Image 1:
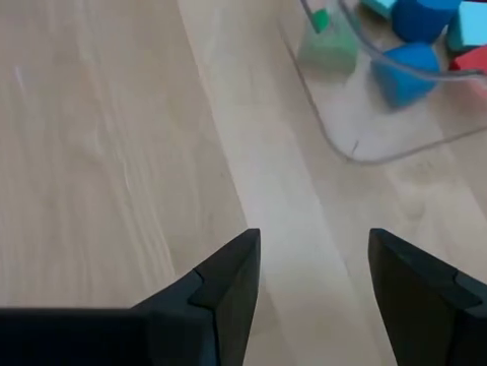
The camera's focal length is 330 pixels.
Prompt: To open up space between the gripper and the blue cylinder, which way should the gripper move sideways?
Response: Left

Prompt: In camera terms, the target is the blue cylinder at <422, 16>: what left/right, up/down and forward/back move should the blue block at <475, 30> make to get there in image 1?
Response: Left: 3.6cm, up: 0.8cm, back: 0.2cm

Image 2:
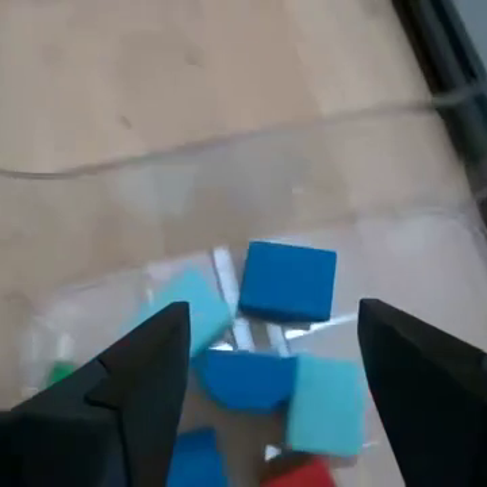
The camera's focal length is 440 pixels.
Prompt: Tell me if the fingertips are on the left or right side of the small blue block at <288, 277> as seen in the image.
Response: Left

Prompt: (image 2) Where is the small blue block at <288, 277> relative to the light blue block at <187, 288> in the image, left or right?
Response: Right

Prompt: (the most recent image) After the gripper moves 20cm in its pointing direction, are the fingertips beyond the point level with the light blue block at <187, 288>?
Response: Yes

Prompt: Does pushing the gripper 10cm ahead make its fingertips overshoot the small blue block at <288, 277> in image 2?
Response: Yes

